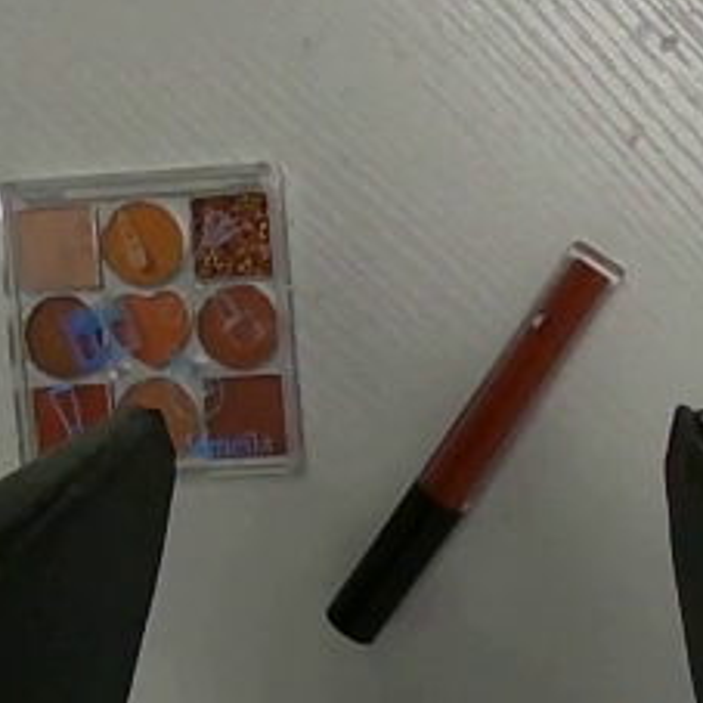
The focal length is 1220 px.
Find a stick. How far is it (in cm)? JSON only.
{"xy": [481, 435], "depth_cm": 27.3}
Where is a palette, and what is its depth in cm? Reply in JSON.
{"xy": [153, 320], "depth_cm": 28.2}
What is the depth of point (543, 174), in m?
0.28
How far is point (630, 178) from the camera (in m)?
0.28
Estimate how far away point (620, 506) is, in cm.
28.0
